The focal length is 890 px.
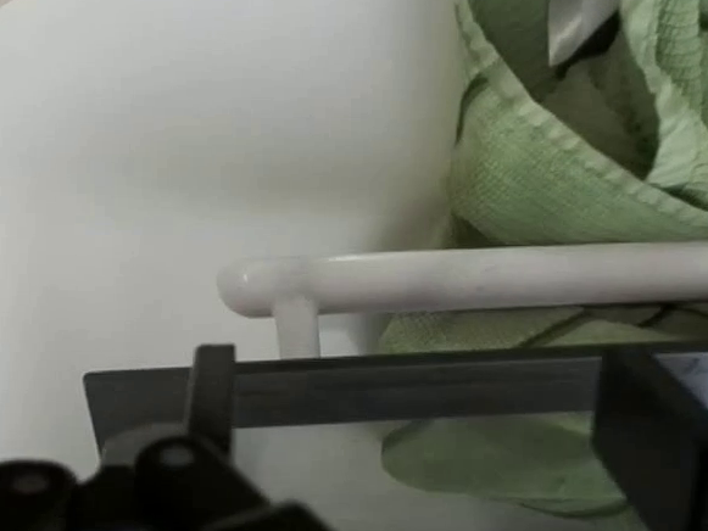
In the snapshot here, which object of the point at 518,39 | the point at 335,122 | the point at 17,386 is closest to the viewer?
the point at 518,39

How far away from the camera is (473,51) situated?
0.819 ft

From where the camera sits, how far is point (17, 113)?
0.914ft

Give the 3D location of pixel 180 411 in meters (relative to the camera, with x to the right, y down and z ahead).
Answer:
(-0.050, 0.042, 0.251)

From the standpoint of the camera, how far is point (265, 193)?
30.3cm

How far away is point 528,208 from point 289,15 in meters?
0.09

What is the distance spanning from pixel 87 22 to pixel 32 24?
0.055ft

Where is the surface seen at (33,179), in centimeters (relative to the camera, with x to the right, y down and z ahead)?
(-10.7, -2.9, 29.0)

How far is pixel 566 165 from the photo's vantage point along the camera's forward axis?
10.21 inches

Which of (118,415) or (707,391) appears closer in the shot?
(118,415)

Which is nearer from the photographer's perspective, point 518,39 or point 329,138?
point 518,39

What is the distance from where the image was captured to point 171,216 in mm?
302

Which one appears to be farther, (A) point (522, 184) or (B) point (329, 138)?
(B) point (329, 138)

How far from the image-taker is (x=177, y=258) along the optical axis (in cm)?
31.0

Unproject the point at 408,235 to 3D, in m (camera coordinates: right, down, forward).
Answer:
(0.019, -0.010, 0.319)

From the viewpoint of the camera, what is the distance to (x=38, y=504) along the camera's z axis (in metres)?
0.10

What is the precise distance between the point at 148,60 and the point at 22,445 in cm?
16.1

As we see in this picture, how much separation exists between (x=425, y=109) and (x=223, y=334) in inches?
4.26

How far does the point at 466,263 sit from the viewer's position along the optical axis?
278mm

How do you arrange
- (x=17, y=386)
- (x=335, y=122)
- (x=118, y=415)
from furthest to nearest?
(x=17, y=386) > (x=335, y=122) > (x=118, y=415)

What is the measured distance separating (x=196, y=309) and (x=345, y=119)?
87mm

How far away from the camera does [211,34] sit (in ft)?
0.91
